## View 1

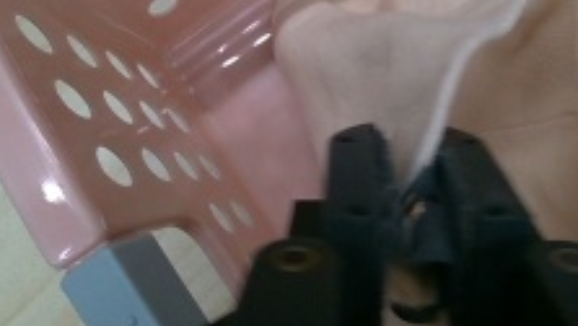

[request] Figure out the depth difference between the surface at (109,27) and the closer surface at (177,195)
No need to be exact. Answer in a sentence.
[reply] From the camera, the surface at (109,27) is more distant than the surface at (177,195) by 1 inch.
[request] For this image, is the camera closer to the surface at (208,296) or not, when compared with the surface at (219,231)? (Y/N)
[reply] N
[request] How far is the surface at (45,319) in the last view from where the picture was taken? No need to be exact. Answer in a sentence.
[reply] Along the camera's viewing axis, the surface at (45,319) in the last view is 7 inches out.
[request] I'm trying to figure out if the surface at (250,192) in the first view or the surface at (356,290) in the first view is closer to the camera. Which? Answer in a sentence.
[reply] Of the surface at (250,192) in the first view and the surface at (356,290) in the first view, nearest the camera position is the surface at (356,290) in the first view.
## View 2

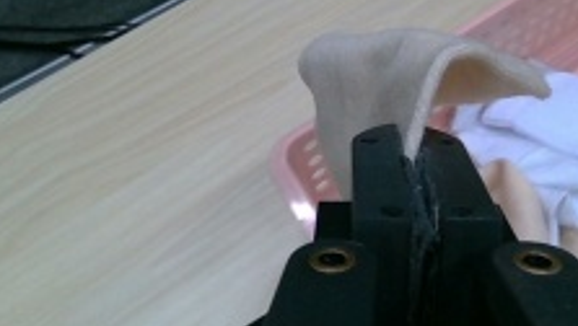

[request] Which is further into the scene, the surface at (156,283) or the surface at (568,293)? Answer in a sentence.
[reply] For the surface at (156,283) versus the surface at (568,293), the deeper object is the surface at (156,283).
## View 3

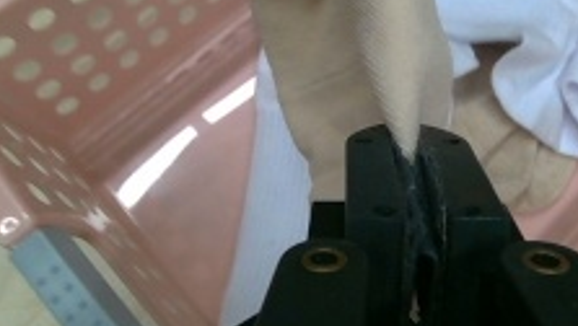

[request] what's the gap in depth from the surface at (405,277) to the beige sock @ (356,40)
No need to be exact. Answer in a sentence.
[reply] Compared with the surface at (405,277), the beige sock @ (356,40) is farther from the lens by 2 inches.
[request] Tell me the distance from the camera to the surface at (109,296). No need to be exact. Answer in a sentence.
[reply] The distance between the camera and the surface at (109,296) comes out to 6 inches.
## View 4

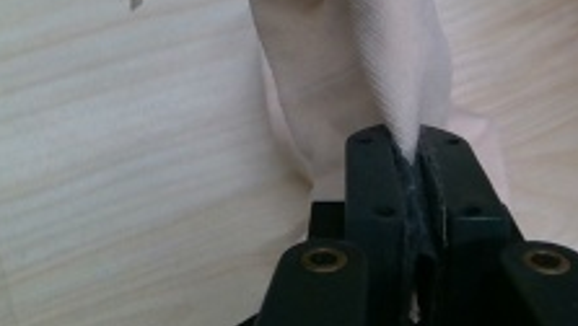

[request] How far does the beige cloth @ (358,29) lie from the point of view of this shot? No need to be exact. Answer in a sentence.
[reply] From the viewpoint of this photo, the beige cloth @ (358,29) is 5 inches away.
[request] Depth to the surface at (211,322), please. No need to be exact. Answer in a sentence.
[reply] The surface at (211,322) sits 8 inches from the camera.
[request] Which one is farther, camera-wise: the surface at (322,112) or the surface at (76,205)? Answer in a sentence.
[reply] Between the surface at (322,112) and the surface at (76,205), the object deeper in the scene is the surface at (76,205).
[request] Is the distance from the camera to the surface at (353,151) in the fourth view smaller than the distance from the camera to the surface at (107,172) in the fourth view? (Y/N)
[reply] Y
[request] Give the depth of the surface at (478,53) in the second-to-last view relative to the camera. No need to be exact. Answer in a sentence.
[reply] Measured from the camera, the surface at (478,53) in the second-to-last view is 9 inches away.
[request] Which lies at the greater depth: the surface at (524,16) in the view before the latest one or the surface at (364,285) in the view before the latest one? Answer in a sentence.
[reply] Of the surface at (524,16) in the view before the latest one and the surface at (364,285) in the view before the latest one, the one sitting further away is the surface at (524,16) in the view before the latest one.
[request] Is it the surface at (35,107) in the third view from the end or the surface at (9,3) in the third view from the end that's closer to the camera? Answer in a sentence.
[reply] Between the surface at (35,107) in the third view from the end and the surface at (9,3) in the third view from the end, the one that comes first in depth is the surface at (35,107) in the third view from the end.
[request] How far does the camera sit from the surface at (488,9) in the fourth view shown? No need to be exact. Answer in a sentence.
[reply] Along the camera's viewing axis, the surface at (488,9) in the fourth view shown is 9 inches out.
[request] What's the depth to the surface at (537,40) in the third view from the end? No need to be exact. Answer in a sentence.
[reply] The camera sees the surface at (537,40) in the third view from the end at a depth of 14 inches.
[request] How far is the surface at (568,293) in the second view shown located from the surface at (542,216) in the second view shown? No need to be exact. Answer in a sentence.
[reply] In the real scene, the surface at (568,293) in the second view shown and the surface at (542,216) in the second view shown are separated by 9 inches, point to point.
